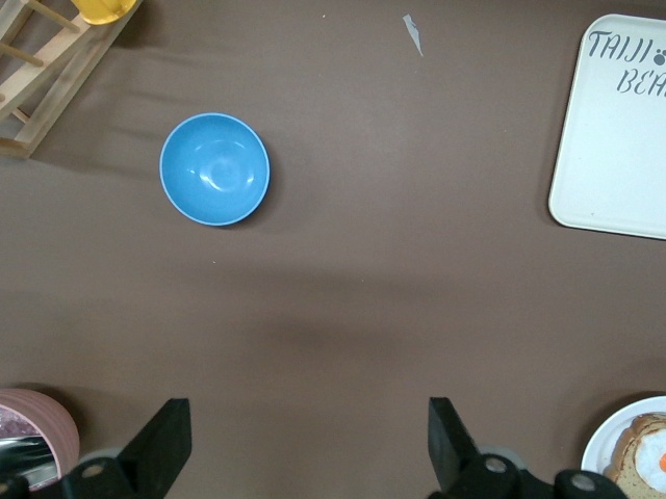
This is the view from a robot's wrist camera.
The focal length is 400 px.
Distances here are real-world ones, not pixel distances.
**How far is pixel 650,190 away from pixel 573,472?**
57.6 cm

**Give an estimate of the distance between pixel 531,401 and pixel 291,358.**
35.2 cm

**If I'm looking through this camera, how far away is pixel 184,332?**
57.3 cm

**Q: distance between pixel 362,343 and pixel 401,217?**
18.5 cm

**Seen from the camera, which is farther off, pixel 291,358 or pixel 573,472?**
pixel 291,358

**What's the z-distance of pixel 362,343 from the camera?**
57.1 cm

